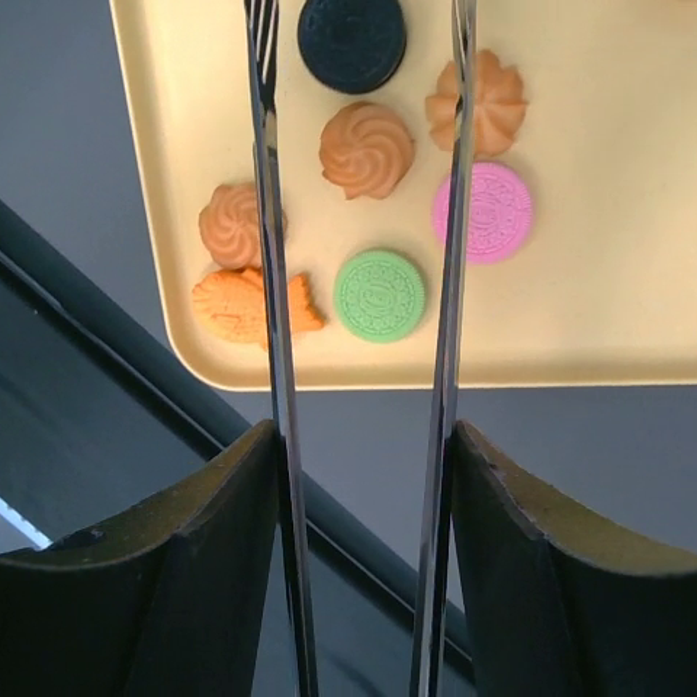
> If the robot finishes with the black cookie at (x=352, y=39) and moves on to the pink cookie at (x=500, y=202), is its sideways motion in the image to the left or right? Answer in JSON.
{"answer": "right"}
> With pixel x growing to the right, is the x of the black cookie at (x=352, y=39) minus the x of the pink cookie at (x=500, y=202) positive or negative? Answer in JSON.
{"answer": "negative"}
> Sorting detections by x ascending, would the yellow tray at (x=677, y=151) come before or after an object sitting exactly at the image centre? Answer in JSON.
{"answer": "after"}
